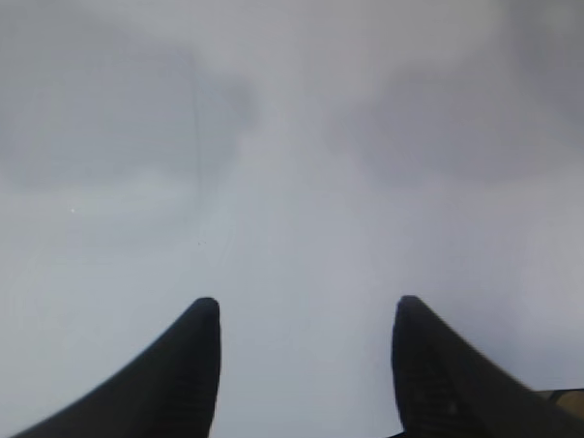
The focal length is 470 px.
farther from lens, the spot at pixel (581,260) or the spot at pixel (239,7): spot at pixel (581,260)
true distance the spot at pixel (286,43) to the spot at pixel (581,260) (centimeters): 20
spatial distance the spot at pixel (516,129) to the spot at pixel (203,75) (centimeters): 16
